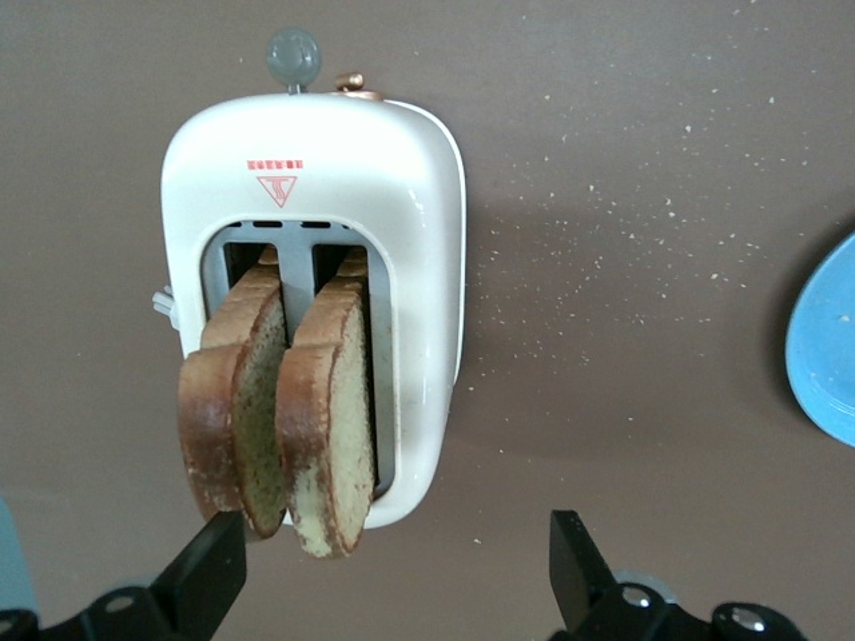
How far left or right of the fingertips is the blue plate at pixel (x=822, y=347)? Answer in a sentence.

The off-center distance of the blue plate at pixel (x=822, y=347) from the gripper centerline is 28.9 centimeters right.

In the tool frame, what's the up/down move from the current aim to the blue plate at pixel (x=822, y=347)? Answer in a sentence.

In the gripper frame, the vertical correction needed to align with the blue plate at pixel (x=822, y=347) is 2.9 centimeters up.

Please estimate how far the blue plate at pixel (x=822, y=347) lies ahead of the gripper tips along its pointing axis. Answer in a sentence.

Measured along the approach axis, the fingertips are short of the blue plate at pixel (x=822, y=347) by 20.7 centimeters.

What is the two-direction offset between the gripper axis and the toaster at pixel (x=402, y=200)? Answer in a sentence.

The alignment correction needed for the toaster at pixel (x=402, y=200) in the tool frame is 0.2 centimeters left and 10.9 centimeters up.

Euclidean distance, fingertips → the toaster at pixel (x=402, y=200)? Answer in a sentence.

Right now, the toaster at pixel (x=402, y=200) is 12.3 centimeters from the gripper tips.

